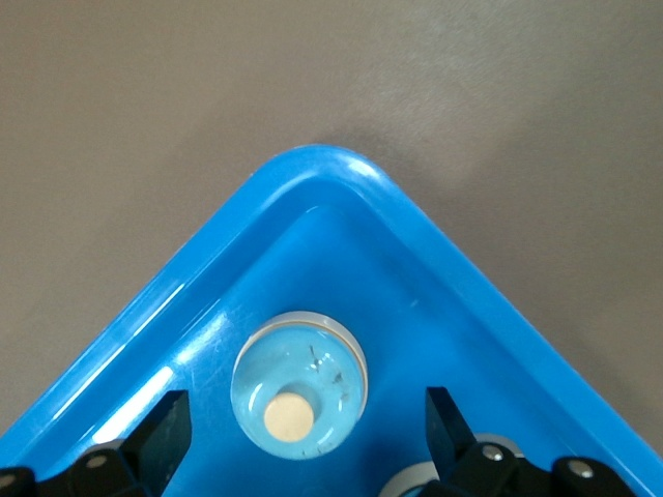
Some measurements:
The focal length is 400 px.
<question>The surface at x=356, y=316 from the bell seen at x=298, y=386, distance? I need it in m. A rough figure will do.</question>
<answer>Close to 0.05 metres.</answer>
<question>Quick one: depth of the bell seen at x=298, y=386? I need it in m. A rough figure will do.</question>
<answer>Its depth is about 0.16 metres.</answer>
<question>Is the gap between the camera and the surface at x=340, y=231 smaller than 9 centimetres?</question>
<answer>no</answer>
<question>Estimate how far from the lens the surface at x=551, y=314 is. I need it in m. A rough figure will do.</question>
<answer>Roughly 0.19 metres.</answer>
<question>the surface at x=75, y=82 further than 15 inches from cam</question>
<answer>no</answer>
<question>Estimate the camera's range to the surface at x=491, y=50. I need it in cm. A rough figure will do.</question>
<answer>Estimated at 18 centimetres.</answer>
